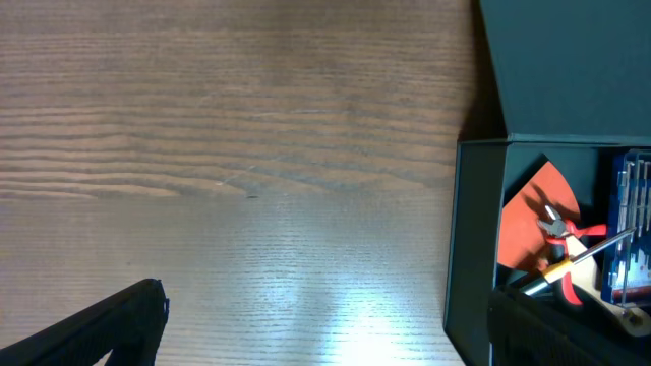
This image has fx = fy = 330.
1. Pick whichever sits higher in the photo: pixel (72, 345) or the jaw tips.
the jaw tips
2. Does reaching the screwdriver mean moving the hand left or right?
right
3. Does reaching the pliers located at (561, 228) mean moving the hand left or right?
right
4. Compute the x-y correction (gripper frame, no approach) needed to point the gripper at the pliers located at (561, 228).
7.6 inches right / 3.1 inches down
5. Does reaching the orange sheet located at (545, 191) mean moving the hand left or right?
right
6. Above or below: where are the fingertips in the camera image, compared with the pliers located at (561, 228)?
below
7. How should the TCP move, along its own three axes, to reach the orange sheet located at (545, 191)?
7.5 inches right / 2.4 inches down / 7.2 inches forward
